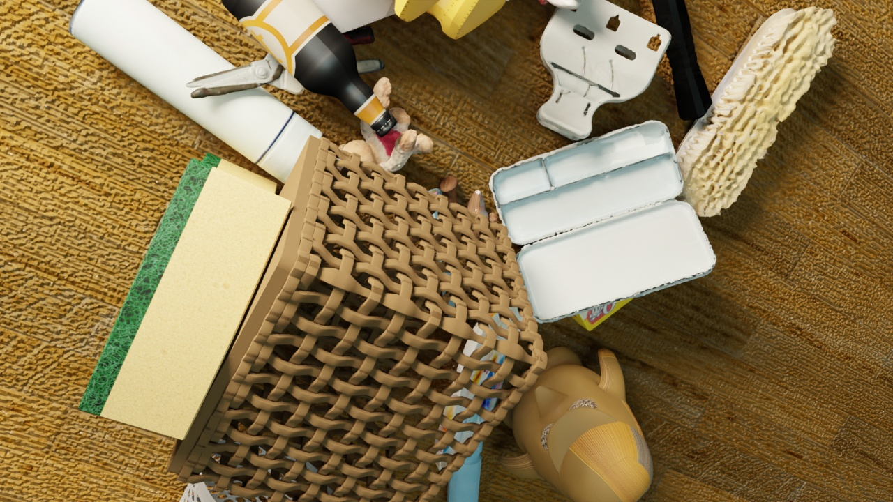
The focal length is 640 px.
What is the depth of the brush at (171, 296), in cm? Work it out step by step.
Edge pixels: (245, 169), (131, 425)
Actual span across the line of sight ≈ 24.4 cm
Apparent span = √((245 − 131)² + (425 − 169)²) = 280 px
Depth = focal length × actual span / apparent span = 640 × 24.4 / 280 = 55.8 cm
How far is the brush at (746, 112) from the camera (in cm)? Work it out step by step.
Edge pixels: (831, 9), (697, 213)
Actual span across the line of sight ≈ 28.9 cm
Apparent span = √((831 − 697)² + (213 − 9)²) = 244 px
Depth = focal length × actual span / apparent span = 640 × 28.9 / 244 = 75.8 cm
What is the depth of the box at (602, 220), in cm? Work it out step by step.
Edge pixels: (519, 270), (695, 212)
Actual span across the line of sight ≈ 20.4 cm
Apparent span = √((695 − 519)² + (270 − 212)²) = 185 px
Depth = focal length × actual span / apparent span = 640 × 20.4 / 185 = 70.6 cm
